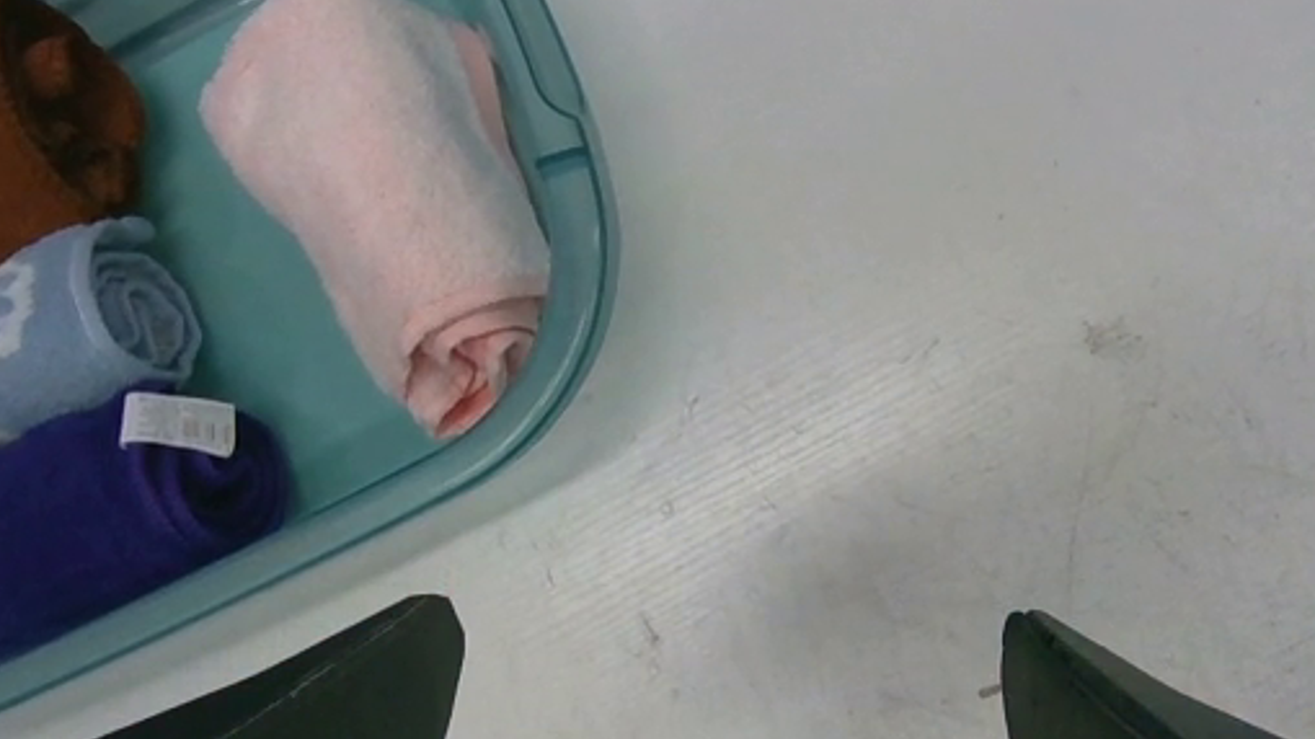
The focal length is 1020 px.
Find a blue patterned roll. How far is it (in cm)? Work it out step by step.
Position in the image: (68, 321)
Edge pixels: (21, 252), (75, 411)
Apparent span = √((75 - 21)² + (411 - 252)²) = 168 px
True span ≈ 5.4 cm
Distance from the camera = focal length · true span / apparent span = 1020 · 5.4 / 168 = 32.8 cm
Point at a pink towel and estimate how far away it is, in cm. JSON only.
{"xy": [391, 176], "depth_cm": 30.7}
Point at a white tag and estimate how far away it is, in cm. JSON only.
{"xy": [184, 425], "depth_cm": 33.2}
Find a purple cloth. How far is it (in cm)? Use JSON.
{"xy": [68, 530], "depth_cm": 32.2}
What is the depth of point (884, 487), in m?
0.364
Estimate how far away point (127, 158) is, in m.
0.368
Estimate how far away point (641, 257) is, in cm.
36.9
